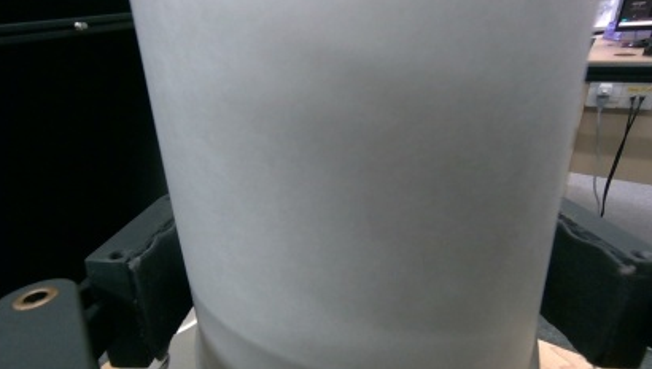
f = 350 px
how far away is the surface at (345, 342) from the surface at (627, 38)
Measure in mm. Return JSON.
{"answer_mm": 1800}
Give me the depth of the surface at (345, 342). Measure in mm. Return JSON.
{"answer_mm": 56}
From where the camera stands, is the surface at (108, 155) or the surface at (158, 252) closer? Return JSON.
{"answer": "surface at (158, 252)"}
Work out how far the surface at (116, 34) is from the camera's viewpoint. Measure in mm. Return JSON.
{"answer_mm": 891}
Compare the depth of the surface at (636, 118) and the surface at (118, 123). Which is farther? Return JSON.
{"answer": "surface at (636, 118)"}
